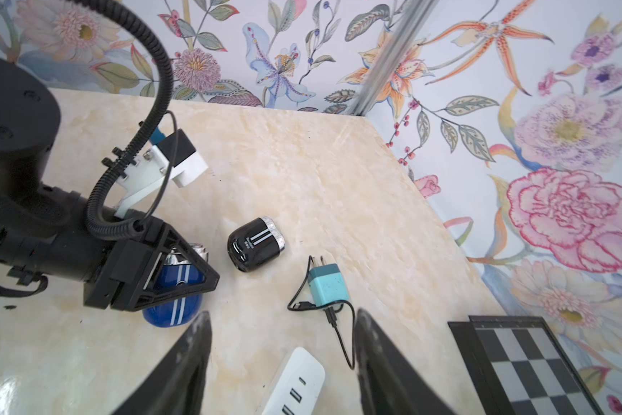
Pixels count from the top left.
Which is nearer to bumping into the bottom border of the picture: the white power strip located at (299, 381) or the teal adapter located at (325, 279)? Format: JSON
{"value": "the white power strip"}
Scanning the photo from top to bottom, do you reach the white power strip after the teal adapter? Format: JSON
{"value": "yes"}
